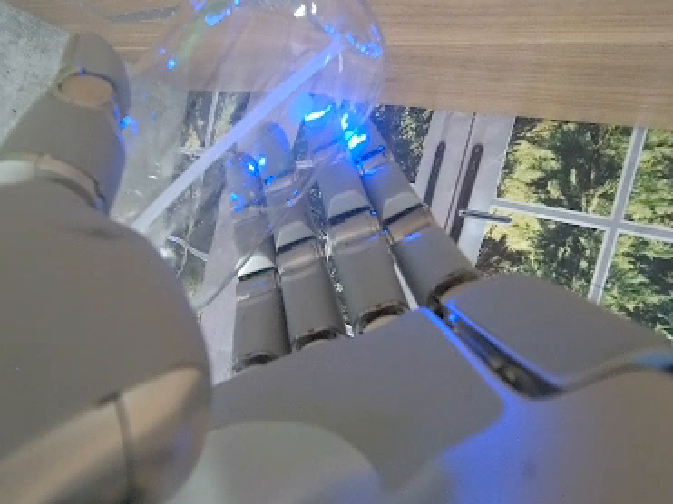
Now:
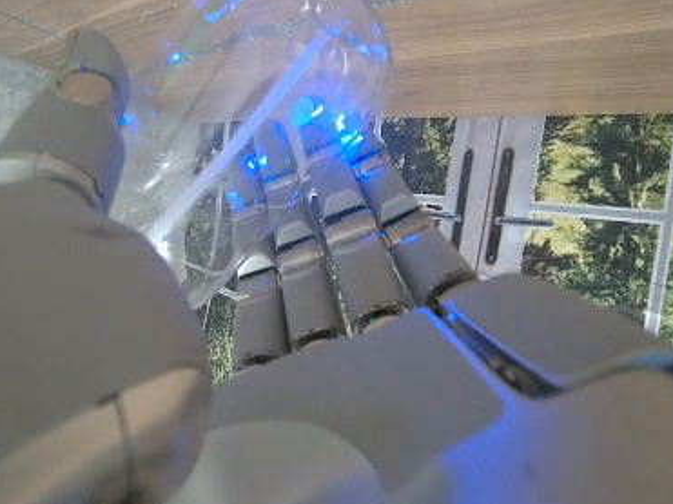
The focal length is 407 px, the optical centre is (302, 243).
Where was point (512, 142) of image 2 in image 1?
[482, 138]
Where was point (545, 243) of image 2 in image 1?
[501, 238]
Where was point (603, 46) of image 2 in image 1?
[563, 53]
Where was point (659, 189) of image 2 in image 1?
[609, 197]
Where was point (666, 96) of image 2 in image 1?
[624, 109]
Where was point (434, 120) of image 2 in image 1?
[412, 109]
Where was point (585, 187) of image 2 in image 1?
[543, 188]
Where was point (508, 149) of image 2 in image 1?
[478, 145]
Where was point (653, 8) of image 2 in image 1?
[605, 21]
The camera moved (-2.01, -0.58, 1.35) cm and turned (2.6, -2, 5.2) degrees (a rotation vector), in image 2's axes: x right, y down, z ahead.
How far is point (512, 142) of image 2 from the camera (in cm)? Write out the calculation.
In image 1: (482, 138)
Lens distortion: small, but non-square pixels can throw off triangulation
Estimated depth ≈ 46.1 cm
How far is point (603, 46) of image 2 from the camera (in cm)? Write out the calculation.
In image 1: (563, 53)
Lens distortion: small, but non-square pixels can throw off triangulation
Estimated depth ≈ 28.6 cm
